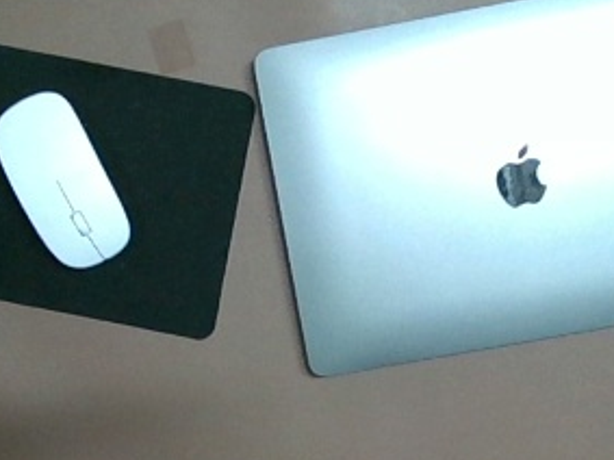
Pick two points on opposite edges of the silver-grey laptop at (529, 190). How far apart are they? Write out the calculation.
Physical size ~ 20.7 cm
Edge pixels: (495, 7), (556, 334)
Apparent size = sqrt((556 - 495)**2 + (334 - 7)**2) = 333 px
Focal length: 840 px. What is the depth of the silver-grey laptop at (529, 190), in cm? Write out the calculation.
Distance from the camera = focal length * physical size / apparent size = 840 * 20.7 / 333 = 52.2 cm
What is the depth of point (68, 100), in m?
0.536
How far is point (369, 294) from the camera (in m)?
0.545
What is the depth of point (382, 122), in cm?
52.5
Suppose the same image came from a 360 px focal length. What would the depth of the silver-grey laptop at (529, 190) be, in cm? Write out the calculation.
Distance from the camera = focal length * physical size / apparent size = 360 * 20.7 / 333 = 22.4 cm
